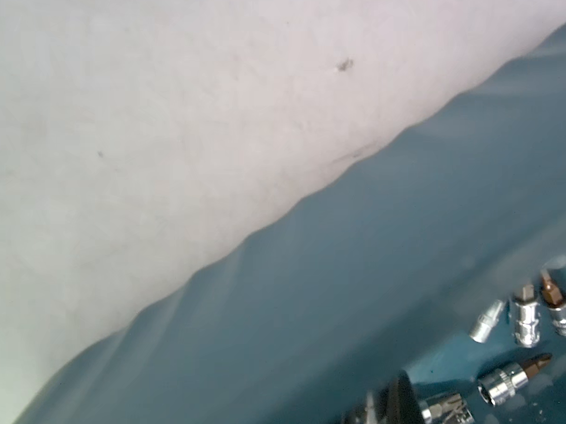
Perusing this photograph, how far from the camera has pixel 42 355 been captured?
0.340 ft

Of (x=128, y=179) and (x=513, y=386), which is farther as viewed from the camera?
(x=513, y=386)

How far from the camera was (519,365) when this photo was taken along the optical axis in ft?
0.408

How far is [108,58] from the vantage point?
0.244 ft

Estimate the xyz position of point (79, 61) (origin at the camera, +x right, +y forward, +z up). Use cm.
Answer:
(-4.0, 7.4, 2.9)

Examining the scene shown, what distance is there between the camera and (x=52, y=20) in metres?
0.071

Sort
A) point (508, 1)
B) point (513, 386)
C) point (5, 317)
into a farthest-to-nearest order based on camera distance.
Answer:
point (513, 386), point (5, 317), point (508, 1)

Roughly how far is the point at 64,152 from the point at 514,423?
186mm

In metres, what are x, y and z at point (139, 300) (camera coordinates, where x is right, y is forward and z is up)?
(-0.038, 0.099, -0.023)

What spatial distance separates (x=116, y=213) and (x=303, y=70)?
0.186 ft

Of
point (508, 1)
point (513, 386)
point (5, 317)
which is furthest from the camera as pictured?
point (513, 386)

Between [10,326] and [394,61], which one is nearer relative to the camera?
[394,61]

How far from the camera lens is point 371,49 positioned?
74mm

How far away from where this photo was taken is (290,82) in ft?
0.252

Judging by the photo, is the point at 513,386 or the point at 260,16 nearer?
the point at 260,16

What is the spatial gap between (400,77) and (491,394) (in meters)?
0.138

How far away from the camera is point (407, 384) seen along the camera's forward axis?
3.16 inches

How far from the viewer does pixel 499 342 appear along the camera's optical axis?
11.9 cm

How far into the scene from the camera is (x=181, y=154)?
0.083 m

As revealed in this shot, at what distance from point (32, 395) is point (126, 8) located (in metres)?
0.102

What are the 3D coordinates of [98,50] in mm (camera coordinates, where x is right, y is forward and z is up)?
(-36, 74, 31)

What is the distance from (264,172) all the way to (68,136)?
4.2cm
